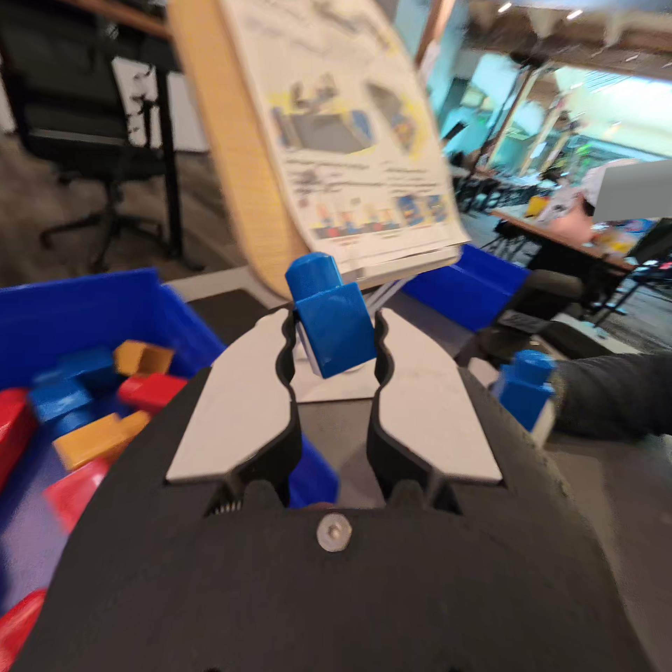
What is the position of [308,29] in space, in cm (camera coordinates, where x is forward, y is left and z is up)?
(24.7, 2.4, 26.8)

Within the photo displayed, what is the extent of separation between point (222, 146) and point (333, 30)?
203 millimetres

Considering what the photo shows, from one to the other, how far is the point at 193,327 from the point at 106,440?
10.8 centimetres

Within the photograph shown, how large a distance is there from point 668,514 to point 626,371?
17.6 cm

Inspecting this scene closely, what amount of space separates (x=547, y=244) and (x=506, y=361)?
71.41 inches

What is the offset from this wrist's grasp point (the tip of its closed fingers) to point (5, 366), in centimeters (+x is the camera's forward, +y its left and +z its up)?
(10.0, 28.5, -3.7)

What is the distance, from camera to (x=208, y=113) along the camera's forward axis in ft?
0.593

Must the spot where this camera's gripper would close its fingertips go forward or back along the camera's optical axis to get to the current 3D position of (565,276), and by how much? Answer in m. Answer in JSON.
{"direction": "forward", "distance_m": 0.119}

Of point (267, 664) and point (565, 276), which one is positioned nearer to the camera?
point (267, 664)

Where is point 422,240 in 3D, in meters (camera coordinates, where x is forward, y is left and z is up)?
(0.312, -0.096, 0.106)

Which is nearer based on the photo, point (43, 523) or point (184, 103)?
point (43, 523)

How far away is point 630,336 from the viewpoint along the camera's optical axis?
2800 millimetres

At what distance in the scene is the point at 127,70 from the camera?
298.6 cm

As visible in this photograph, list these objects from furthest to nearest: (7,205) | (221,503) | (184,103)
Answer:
(184,103) → (7,205) → (221,503)

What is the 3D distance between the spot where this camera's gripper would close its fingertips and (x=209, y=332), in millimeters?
146

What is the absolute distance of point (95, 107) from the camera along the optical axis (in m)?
1.523

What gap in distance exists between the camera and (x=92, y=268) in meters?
1.565

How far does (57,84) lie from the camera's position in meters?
1.383

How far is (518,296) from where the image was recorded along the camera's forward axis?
0.932 ft

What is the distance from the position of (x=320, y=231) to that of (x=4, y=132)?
4430 mm

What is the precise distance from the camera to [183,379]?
29.9cm

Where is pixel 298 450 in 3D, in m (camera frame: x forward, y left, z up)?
(0.075, 0.010, -0.030)

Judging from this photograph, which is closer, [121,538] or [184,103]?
[121,538]

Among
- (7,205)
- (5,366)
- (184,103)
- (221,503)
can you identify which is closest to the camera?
(221,503)

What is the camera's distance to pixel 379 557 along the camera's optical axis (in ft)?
0.151

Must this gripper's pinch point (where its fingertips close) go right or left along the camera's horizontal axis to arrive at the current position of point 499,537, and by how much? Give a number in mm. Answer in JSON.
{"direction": "right", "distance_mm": 30}

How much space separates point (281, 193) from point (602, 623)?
0.240 meters
